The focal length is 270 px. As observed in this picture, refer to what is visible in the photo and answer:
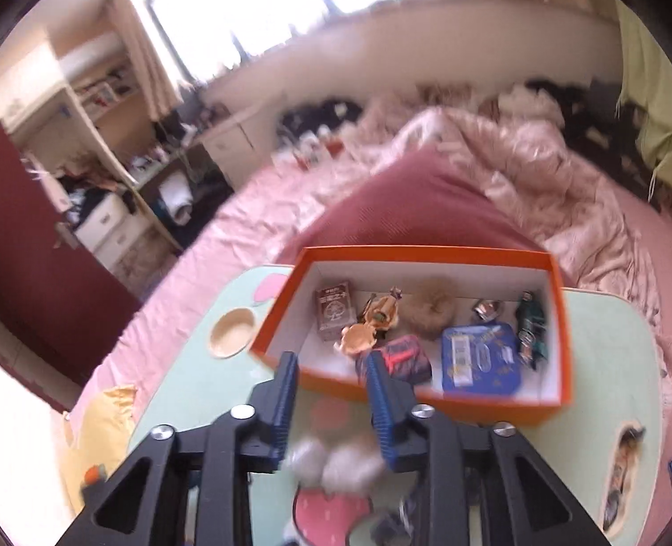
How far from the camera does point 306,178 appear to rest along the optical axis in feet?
3.400

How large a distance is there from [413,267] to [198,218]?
185.6 cm

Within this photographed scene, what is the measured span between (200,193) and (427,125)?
170.6 cm

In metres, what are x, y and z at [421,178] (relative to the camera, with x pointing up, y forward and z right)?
(0.129, 0.348, 0.117)

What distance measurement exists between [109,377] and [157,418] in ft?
2.205

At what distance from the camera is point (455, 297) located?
0.257 meters

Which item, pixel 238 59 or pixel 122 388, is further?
pixel 238 59

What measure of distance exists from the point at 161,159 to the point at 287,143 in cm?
102.9

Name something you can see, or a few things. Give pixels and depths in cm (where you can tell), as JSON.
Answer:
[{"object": "dark red-and-blue pouch", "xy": [407, 358], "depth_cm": 20.7}, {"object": "tan fluffy ball", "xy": [433, 309], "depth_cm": 23.4}, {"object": "brown card pack", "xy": [333, 309], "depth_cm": 28.6}, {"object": "table", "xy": [606, 365]}, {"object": "blue tin", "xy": [482, 358], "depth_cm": 18.8}, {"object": "orange box", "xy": [562, 343]}]

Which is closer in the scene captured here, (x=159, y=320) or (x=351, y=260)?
(x=351, y=260)

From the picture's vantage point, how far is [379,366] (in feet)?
0.334

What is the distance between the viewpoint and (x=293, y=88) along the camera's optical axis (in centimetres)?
134.4

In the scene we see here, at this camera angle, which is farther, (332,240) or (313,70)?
(313,70)

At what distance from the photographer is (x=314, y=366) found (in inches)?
10.24

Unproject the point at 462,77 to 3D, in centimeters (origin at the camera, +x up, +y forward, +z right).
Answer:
(89.2, 90.6, 57.7)

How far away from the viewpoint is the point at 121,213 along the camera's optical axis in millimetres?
1470

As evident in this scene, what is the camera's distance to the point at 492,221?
0.281 meters

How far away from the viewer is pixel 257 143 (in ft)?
4.812
